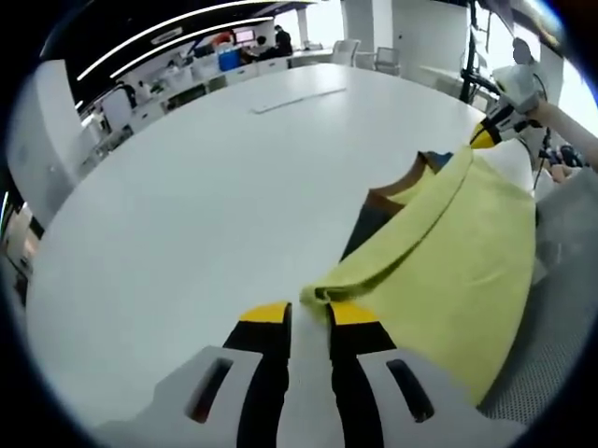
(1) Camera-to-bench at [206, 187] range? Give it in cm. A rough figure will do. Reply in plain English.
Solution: About 24 centimeters.
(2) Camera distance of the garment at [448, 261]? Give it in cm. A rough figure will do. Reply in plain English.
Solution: Around 14 centimeters.
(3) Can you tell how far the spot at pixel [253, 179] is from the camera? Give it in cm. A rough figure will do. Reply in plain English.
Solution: About 24 centimeters.
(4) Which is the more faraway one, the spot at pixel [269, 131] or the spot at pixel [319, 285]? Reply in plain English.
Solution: That would be the spot at pixel [269, 131].
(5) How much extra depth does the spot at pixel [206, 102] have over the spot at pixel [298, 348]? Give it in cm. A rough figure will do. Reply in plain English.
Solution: The spot at pixel [206, 102] is 49 centimeters farther back.
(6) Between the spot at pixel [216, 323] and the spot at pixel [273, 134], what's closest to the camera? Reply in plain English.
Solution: Going with the spot at pixel [216, 323].
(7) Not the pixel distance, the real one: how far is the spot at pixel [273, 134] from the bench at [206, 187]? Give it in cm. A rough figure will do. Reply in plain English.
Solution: About 15 centimeters apart.
